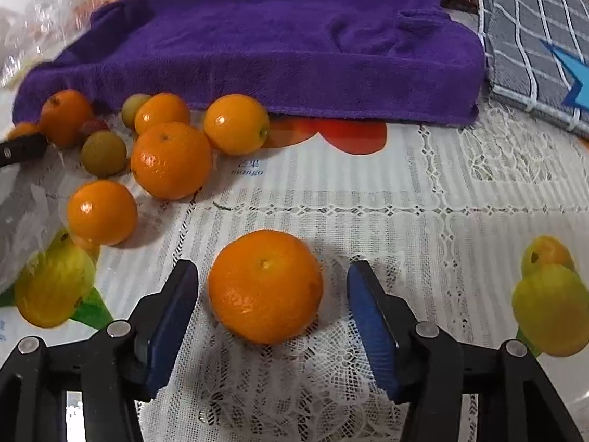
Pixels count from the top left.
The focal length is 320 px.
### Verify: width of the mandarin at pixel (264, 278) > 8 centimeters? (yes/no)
No

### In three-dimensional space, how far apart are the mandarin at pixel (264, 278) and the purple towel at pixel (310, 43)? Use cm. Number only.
20.0

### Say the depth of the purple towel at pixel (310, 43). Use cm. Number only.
23.6

